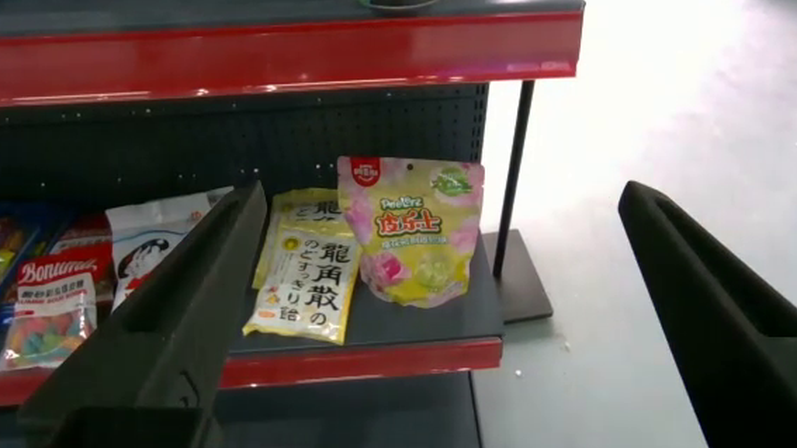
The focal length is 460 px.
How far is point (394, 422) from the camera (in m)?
0.921
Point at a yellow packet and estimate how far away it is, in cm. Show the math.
Position in the image: (411, 198)
Edges: (353, 230), (477, 235)
Apparent size = √((477 − 353)² + (235 − 230)²) = 124 px
Real size ≈ 15.2 cm
Distance = focal length × real size ÷ apparent size = 460 × 15.2 ÷ 124 = 56.4 cm
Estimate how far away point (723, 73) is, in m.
1.881
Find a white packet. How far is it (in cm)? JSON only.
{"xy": [151, 225], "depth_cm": 67.7}
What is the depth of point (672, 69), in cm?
189.7
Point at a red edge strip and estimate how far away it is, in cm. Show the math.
Position in the image: (324, 56)
Edges: (268, 26), (271, 92)
Apparent size = √((271 − 268)² + (92 − 26)²) = 66 px
Real size ≈ 3.8 cm
Distance = focal length × real size ÷ apparent size = 460 × 3.8 ÷ 66 = 26.5 cm
